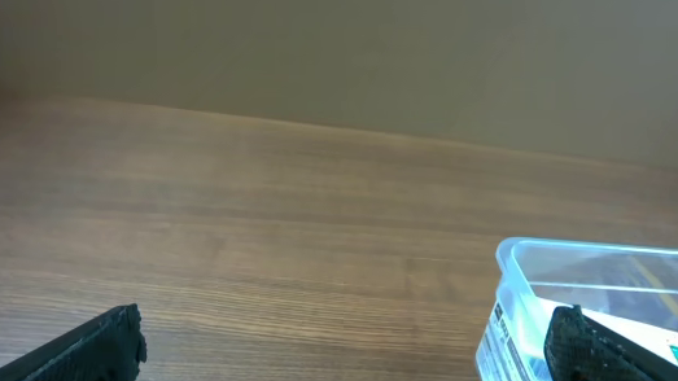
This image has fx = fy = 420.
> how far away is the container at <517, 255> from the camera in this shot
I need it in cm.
Maybe 25.5cm.
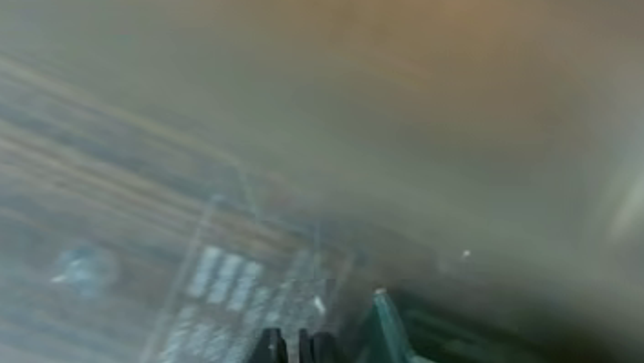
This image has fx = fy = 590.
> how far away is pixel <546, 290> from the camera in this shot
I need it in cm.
Maybe 12.5cm.
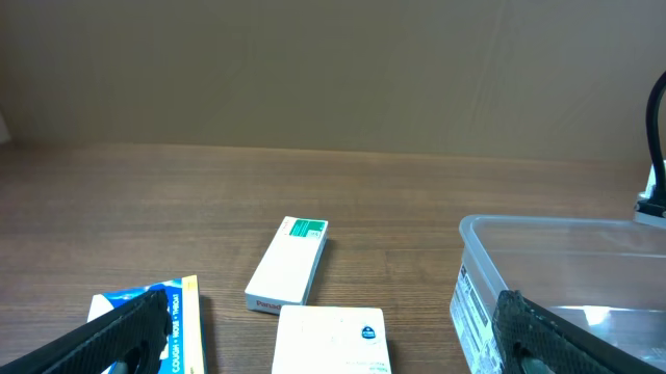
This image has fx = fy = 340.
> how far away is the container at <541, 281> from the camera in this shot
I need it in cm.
Maybe 30.5cm.
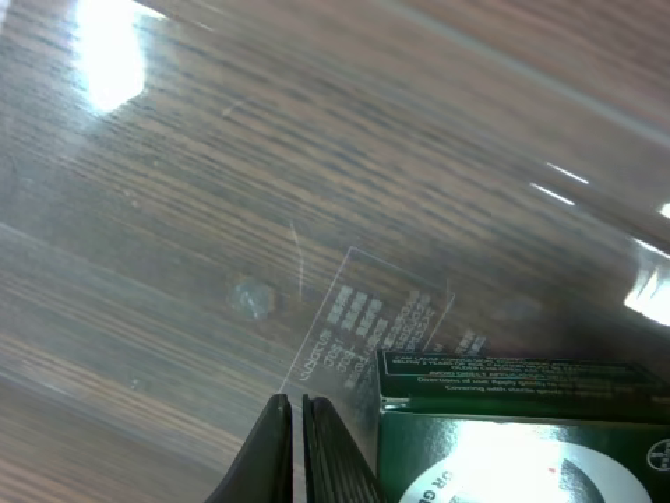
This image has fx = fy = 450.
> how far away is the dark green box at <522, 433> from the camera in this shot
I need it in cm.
Maybe 9.4cm.
